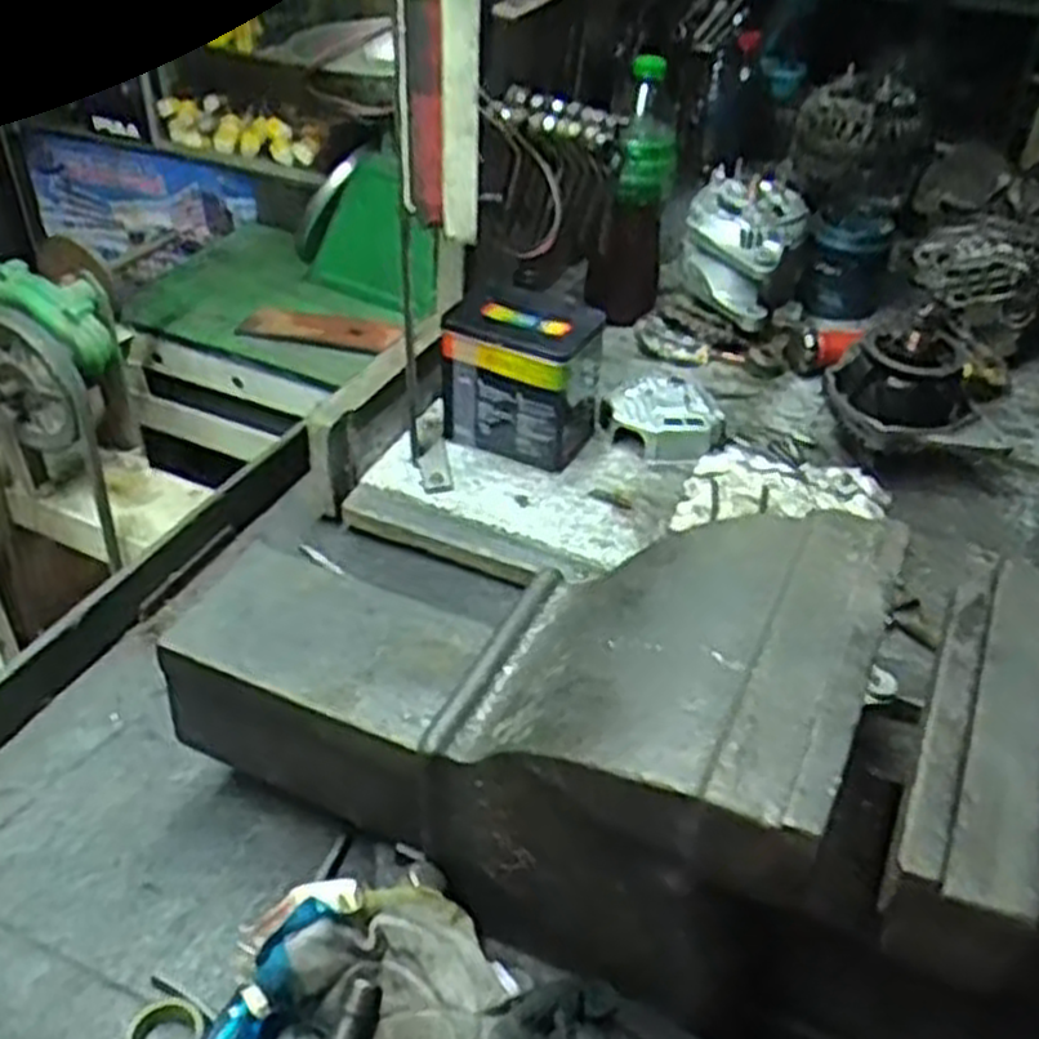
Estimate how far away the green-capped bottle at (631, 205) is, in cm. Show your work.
Endpoints: (661, 54), (615, 325)
True span ~ 28.1 cm
Apparent span = sqrt((661 - 615)**2 + (325 - 54)**2) = 275 px
Focal length ~ 1030 px
Distance = focal length * true span / apparent span = 1030 * 28.1 / 275 = 105.2 cm
